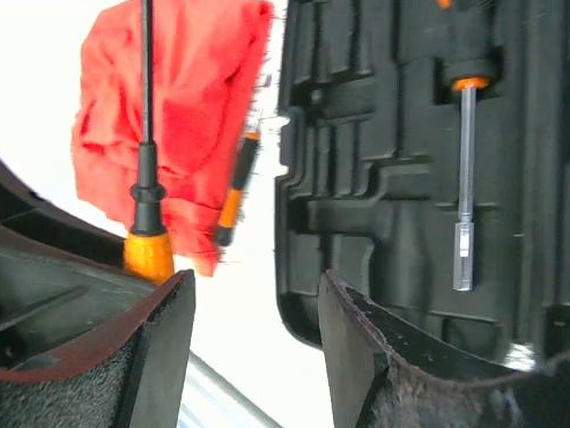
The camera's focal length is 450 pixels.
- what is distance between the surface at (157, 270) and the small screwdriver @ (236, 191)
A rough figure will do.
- approximately 0.16 meters
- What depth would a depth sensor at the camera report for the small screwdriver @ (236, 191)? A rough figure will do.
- approximately 0.36 meters
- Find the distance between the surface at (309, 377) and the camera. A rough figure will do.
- approximately 0.32 meters
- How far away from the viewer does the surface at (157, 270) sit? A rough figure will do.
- approximately 0.21 meters
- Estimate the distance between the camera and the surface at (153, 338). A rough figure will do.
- approximately 0.09 meters
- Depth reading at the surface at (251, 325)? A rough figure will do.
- approximately 0.36 meters
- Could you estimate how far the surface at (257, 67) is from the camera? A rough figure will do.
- approximately 0.36 meters
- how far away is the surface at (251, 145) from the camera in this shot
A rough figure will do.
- approximately 0.35 meters
